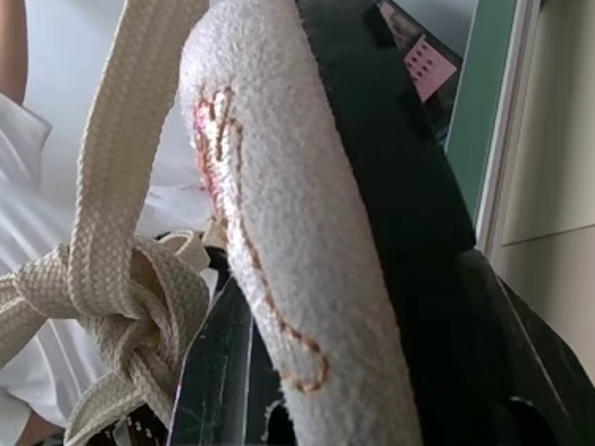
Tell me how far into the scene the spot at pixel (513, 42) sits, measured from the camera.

Somewhere near 49.0 cm.

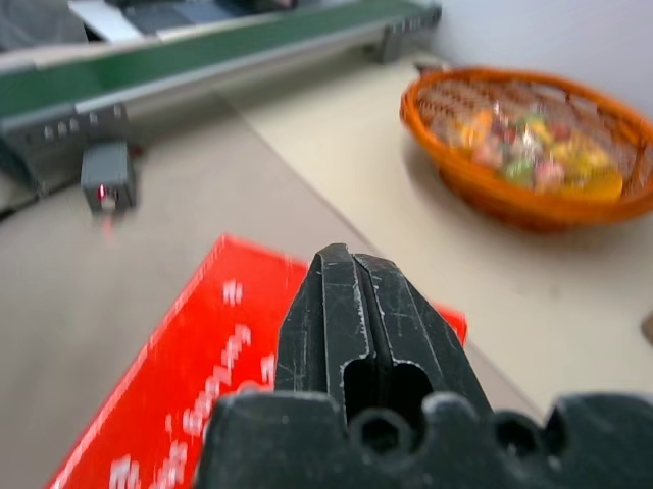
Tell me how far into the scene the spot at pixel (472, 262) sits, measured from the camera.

Somewhere near 37.6 cm.

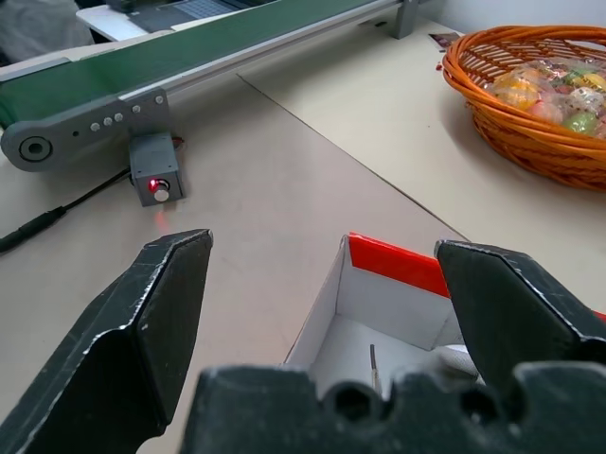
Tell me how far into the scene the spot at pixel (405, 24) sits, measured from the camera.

Somewhere near 57.3 cm.

